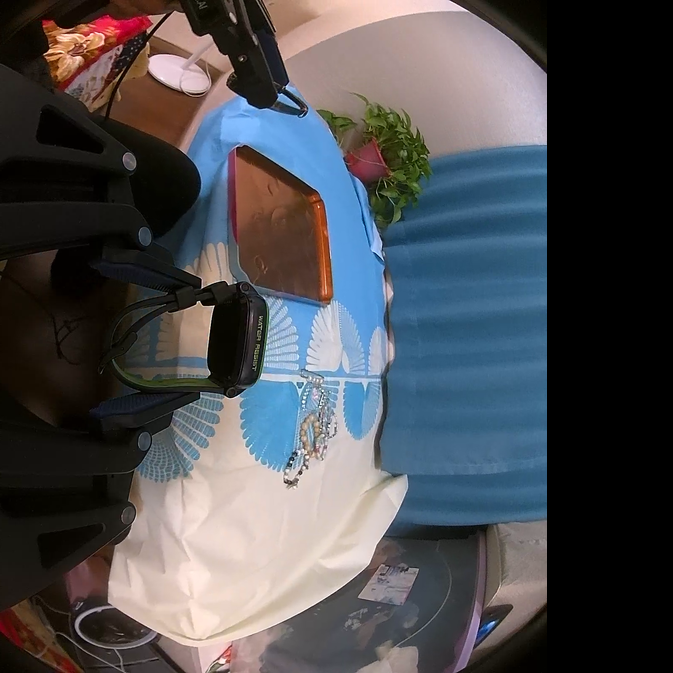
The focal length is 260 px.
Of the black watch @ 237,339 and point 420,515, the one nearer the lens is the black watch @ 237,339.
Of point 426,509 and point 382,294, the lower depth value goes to point 426,509.
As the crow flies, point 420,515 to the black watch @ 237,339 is 79.5 centimetres.
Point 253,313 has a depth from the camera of 11.8 centimetres.
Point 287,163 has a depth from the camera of 44.7 centimetres.
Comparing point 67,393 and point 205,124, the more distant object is point 67,393.
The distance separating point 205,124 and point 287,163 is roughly 21.0 centimetres.
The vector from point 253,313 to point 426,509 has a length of 80.5 centimetres.
